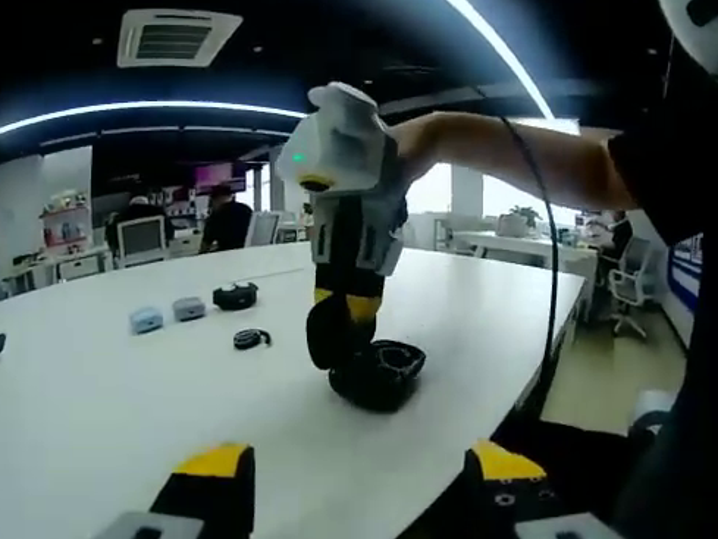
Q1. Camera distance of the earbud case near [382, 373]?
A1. 216 mm

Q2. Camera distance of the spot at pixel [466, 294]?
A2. 520 mm

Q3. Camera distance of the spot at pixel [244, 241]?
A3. 2271 mm

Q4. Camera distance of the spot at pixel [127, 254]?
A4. 2107 mm

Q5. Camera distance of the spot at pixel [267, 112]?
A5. 4260 mm

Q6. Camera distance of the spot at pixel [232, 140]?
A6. 5589 mm

